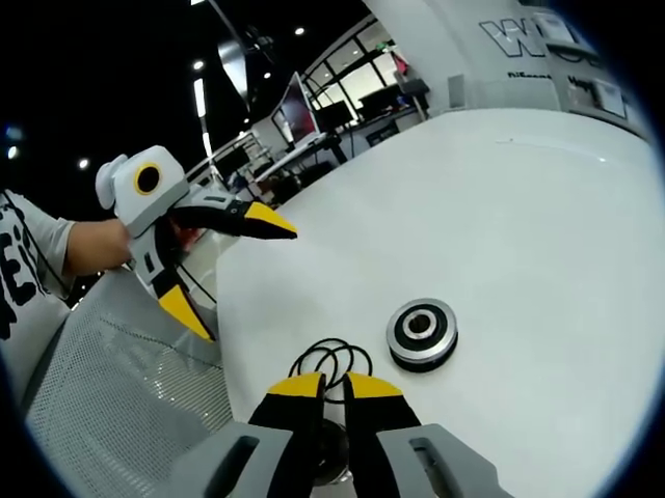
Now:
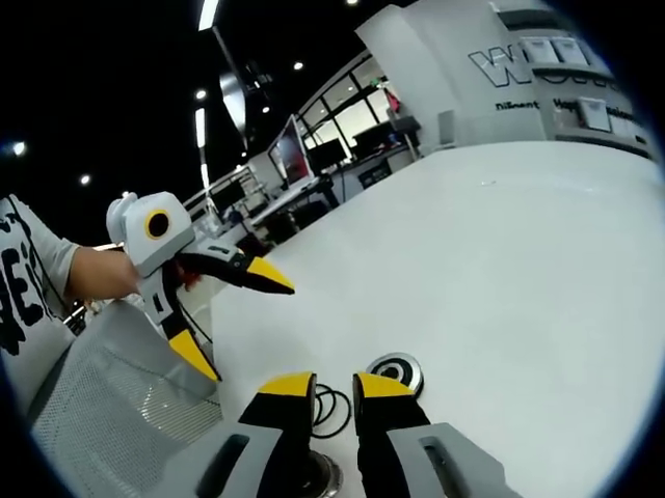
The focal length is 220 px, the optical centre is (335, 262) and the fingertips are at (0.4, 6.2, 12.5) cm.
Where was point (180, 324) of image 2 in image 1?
[171, 281]
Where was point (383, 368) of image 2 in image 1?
[412, 316]
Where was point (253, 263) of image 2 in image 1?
[251, 207]
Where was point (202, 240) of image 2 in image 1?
[196, 192]
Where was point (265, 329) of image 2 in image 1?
[268, 281]
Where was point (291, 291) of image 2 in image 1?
[293, 234]
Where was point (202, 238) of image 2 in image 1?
[197, 190]
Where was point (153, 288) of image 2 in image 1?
[144, 248]
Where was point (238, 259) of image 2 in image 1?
[235, 206]
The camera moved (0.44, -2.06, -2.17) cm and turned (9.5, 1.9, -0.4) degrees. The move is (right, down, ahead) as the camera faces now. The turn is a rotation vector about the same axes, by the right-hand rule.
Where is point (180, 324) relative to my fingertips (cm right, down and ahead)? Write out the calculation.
Same point in image 1: (171, 281)
Lens distortion: too large to triangulate
Estimated depth ≈ 13.7 cm
Right of the camera ≈ -12.2 cm
Down from the camera ≈ 4.8 cm
Offset = (right, down, depth) − fingertips = (-12.2, 4.8, 13.7) − (0.4, 6.2, 12.5) = (-12.6, -1.4, 1.2) cm
Between the fingers? no
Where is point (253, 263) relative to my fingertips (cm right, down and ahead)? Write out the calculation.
Same point in image 1: (251, 207)
Lens distortion: too large to triangulate
Estimated depth ≈ 19.5 cm
Right of the camera ≈ -7.7 cm
Down from the camera ≈ 0.0 cm
Offset = (right, down, depth) − fingertips = (-7.7, 0.0, 19.5) − (0.4, 6.2, 12.5) = (-8.1, -6.2, 7.0) cm
Between the fingers? no
